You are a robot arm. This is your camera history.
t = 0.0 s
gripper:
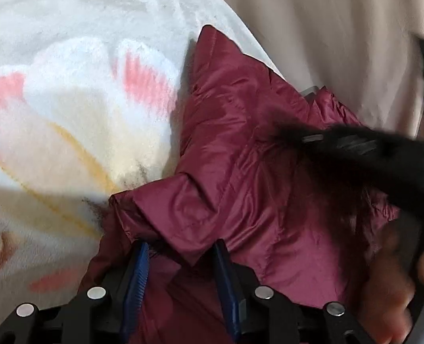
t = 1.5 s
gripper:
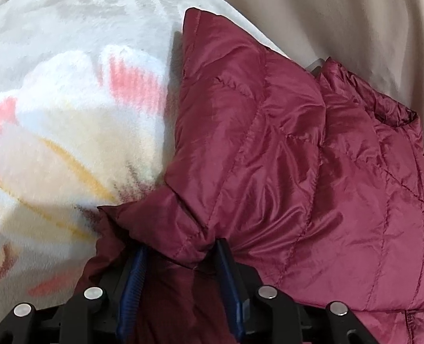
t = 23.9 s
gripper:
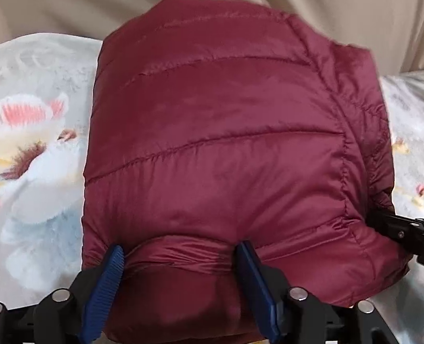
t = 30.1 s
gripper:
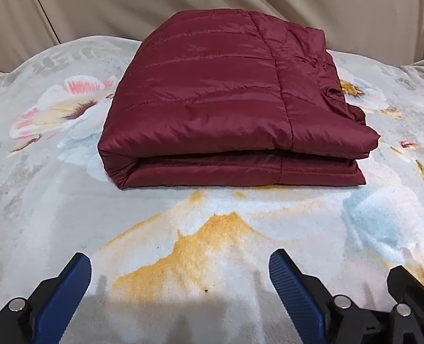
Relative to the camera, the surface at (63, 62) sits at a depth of 40 centimetres.
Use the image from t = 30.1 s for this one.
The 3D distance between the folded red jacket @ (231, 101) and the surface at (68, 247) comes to 16 centimetres.
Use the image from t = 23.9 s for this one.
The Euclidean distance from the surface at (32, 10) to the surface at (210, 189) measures 42 centimetres.
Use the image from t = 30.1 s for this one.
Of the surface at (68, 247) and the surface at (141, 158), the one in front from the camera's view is the surface at (68, 247).
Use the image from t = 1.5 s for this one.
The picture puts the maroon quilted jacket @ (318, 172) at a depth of 14 centimetres.
